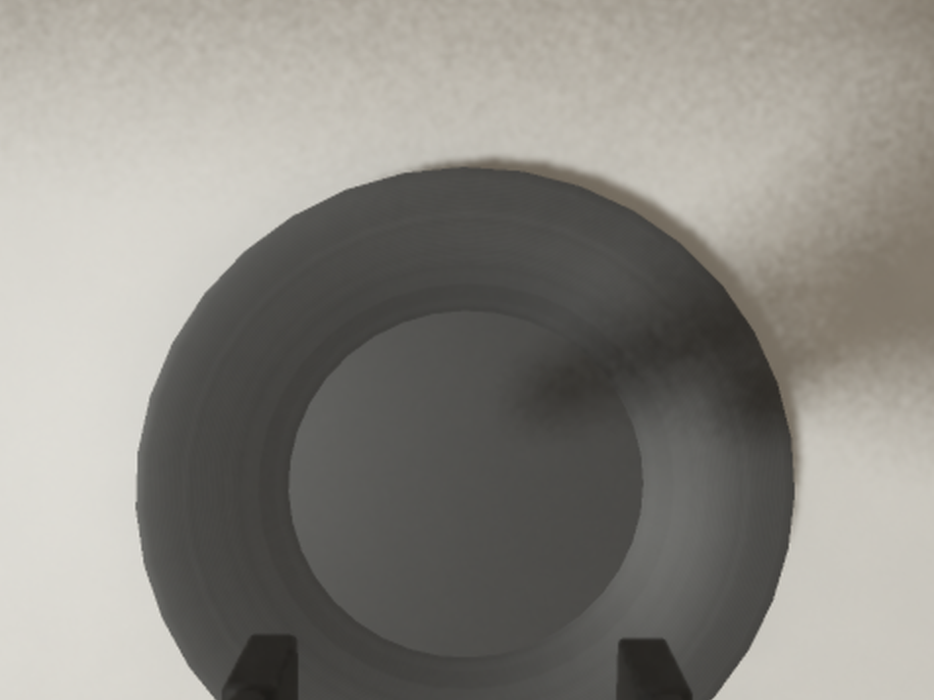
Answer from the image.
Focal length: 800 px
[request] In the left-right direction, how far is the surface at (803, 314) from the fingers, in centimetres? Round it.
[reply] right 11 cm
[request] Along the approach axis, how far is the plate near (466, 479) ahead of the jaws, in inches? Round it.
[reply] 4 in
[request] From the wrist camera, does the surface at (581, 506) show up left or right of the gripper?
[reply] right
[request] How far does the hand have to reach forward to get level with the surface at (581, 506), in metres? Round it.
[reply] 0.11 m
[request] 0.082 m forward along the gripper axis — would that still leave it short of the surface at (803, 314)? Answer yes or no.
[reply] yes
